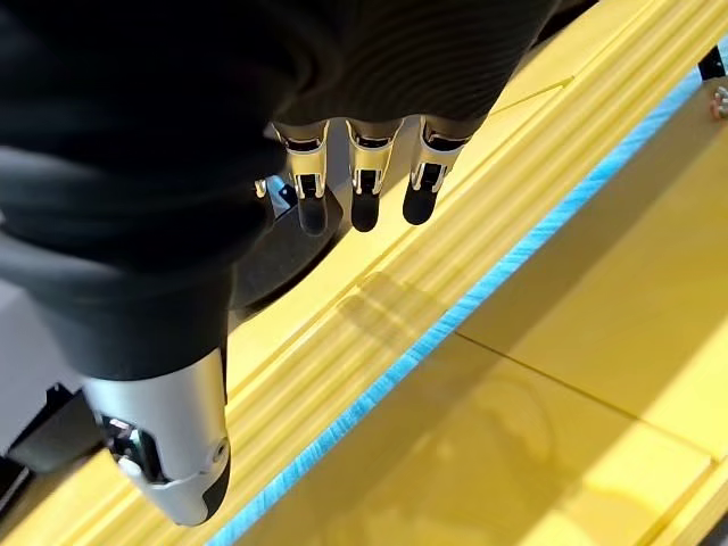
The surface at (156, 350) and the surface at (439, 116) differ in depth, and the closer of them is the surface at (156, 350).
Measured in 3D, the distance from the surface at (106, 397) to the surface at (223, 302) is 30mm.
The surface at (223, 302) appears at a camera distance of 67mm.
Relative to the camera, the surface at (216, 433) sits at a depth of 86mm.
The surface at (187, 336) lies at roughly 65mm from the camera.
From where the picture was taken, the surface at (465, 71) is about 74mm away.
